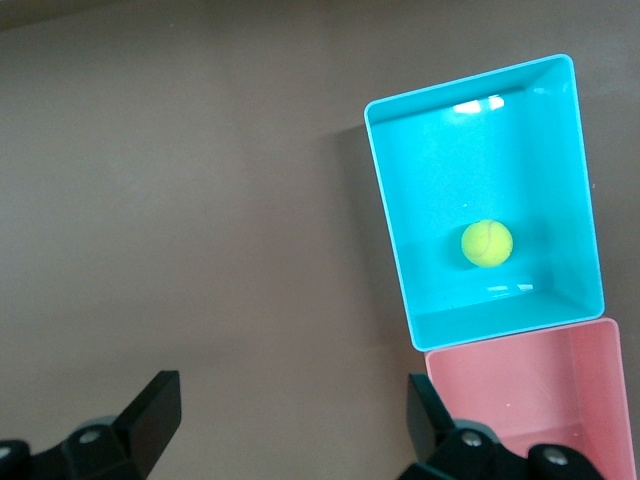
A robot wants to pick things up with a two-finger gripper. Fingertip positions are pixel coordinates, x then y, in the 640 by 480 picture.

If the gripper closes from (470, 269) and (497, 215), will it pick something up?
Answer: Yes

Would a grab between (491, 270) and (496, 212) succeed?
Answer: Yes

